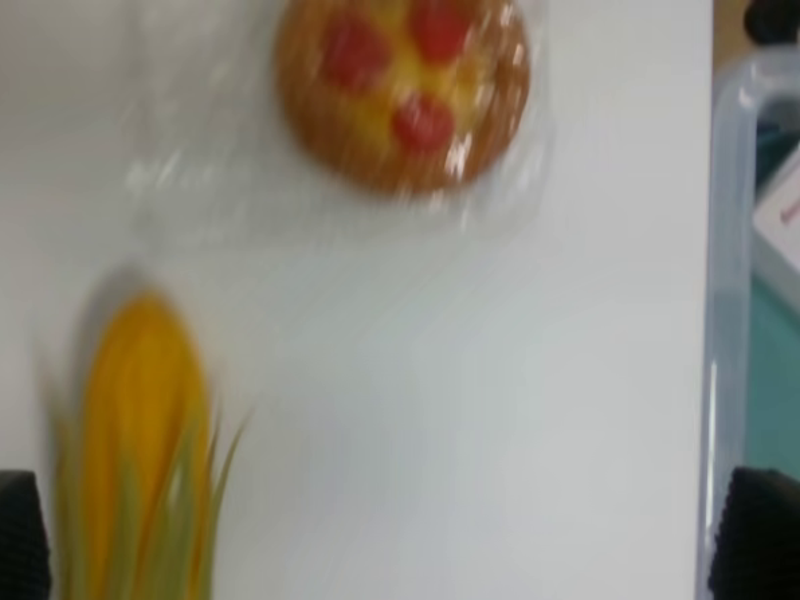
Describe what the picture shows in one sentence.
A blurry overhead view of a white surface with a round pizza-like item in clear plastic wrapping, a yellow corn cob with green husk leaves, and part of a clear-rimmed container on the right.

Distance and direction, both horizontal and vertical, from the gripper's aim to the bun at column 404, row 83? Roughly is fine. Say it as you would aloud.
right one centimetre, up five centimetres

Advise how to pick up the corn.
Grip it gently across its narrow width.

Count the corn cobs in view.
One corn cob.

